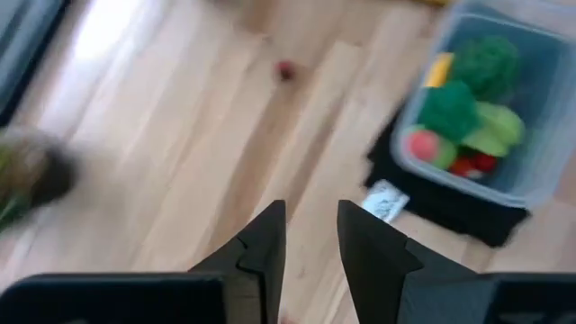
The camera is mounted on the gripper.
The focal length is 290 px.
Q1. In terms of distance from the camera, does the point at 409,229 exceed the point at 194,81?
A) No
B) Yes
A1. A)

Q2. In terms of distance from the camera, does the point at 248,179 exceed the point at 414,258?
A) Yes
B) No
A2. A)

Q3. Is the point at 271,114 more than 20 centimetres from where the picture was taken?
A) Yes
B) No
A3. A)

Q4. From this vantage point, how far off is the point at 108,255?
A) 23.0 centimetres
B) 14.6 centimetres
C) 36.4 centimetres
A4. C)

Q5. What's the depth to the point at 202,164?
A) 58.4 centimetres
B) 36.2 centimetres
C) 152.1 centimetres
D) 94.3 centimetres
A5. B)

